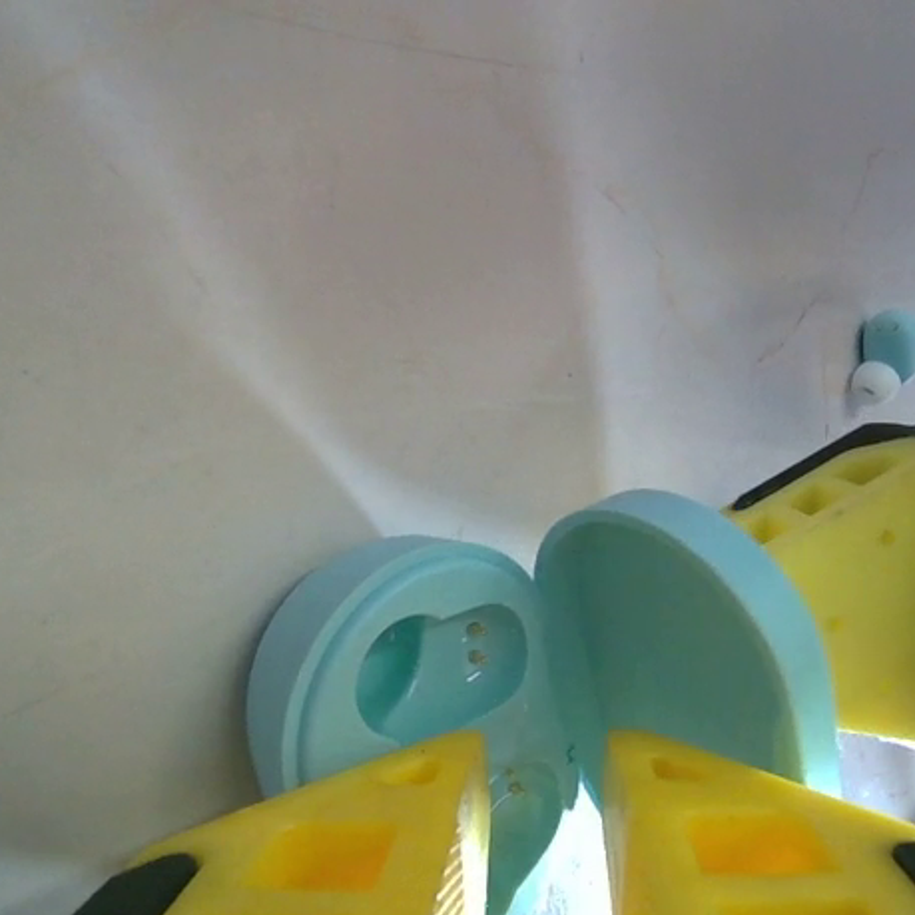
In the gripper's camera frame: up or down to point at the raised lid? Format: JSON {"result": "up"}
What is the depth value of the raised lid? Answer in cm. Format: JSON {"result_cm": 9.0}
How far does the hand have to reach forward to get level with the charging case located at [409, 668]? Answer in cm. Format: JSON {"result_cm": 0.6}
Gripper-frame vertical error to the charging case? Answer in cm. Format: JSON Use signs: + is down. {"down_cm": -1.0}
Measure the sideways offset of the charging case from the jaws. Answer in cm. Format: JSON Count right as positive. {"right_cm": -1.6}
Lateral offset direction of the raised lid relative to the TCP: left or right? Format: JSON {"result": "right"}
